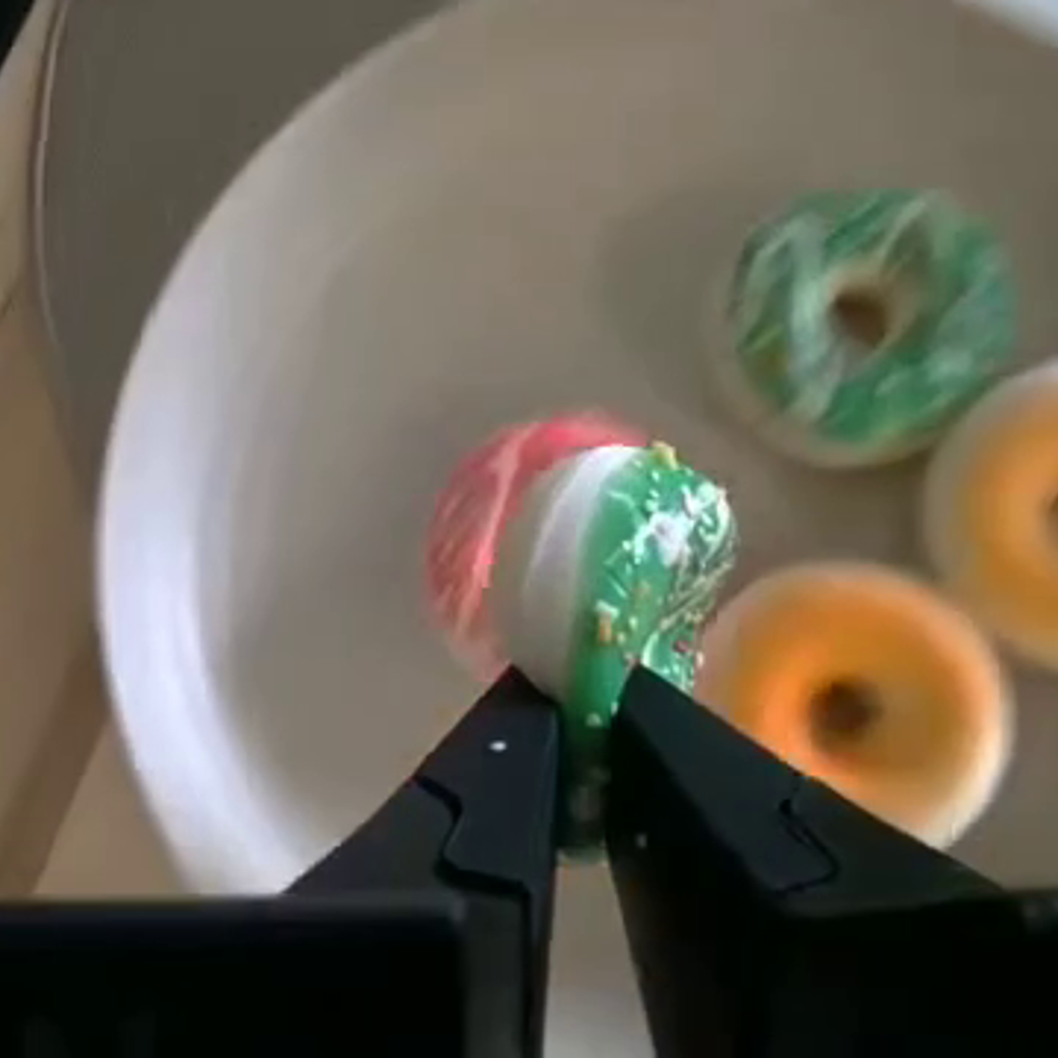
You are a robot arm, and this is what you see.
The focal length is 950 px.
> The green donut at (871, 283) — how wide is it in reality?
approx. 4.6 centimetres
